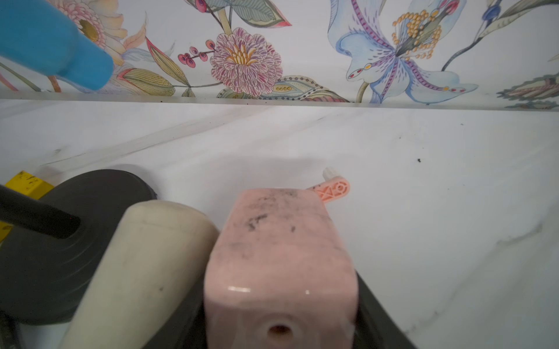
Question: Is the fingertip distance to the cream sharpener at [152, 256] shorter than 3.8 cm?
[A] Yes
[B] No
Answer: B

